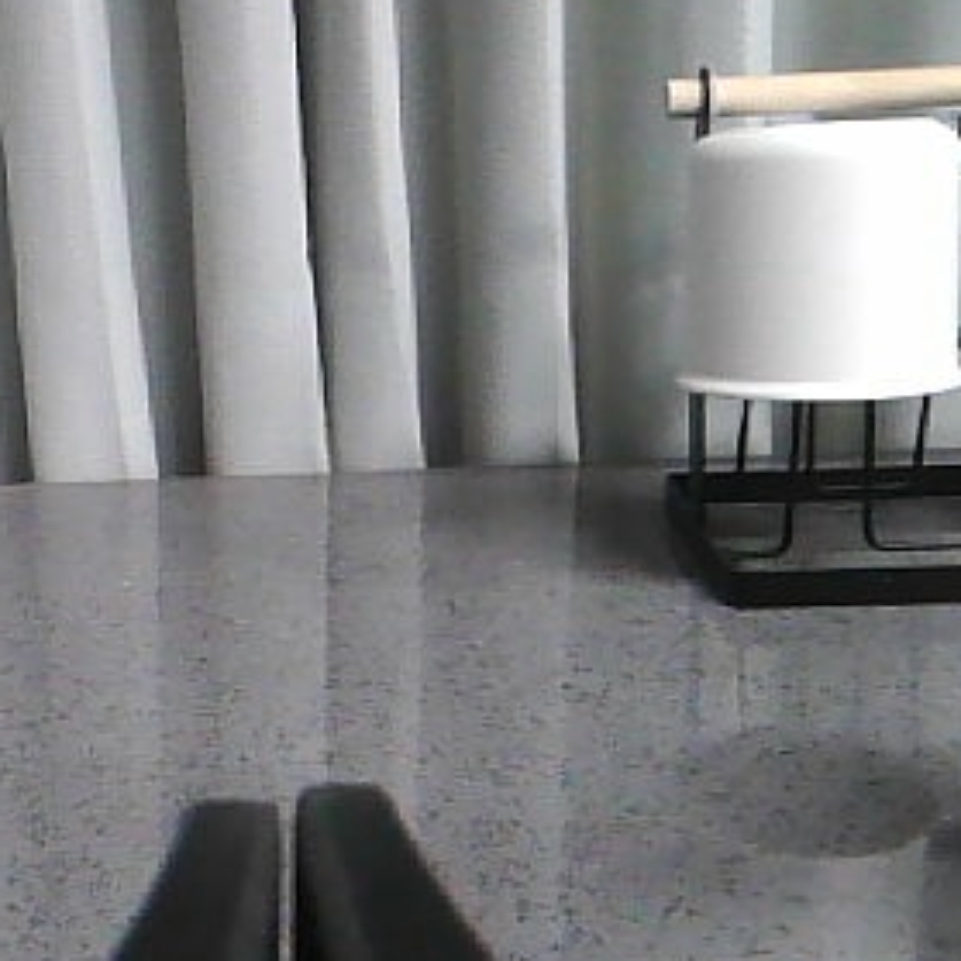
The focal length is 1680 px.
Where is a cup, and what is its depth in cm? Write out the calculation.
Pixel: (818, 222)
Endpoints: (876, 122), (876, 397)
Span in pixels = 397 - 122 = 275 px
Physical span ~ 8.8 cm
Distance = focal length * physical span / span in pixels = 1680 * 8.8 / 275 = 53.8 cm
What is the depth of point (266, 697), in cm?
53.3
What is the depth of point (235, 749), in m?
0.50
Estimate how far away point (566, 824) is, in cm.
44.1
